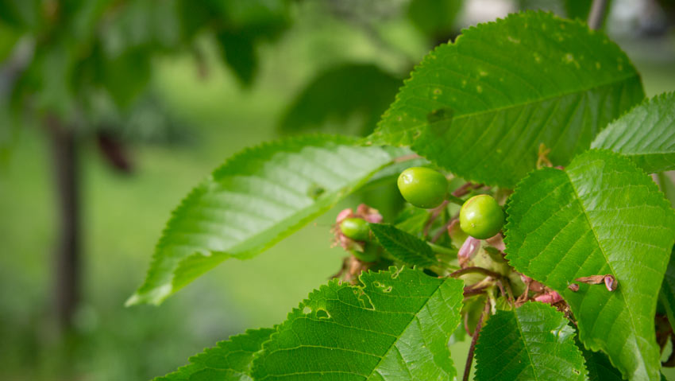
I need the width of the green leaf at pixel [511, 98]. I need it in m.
approximately 0.040 metres
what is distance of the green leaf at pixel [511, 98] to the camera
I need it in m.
approximately 0.211 metres
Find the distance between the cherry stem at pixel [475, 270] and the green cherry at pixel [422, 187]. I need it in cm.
approximately 2.4 centimetres
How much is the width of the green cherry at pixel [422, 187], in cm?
approximately 1.0 centimetres
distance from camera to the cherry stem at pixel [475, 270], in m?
approximately 0.193 metres
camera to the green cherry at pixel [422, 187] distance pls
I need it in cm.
approximately 19.8 centimetres
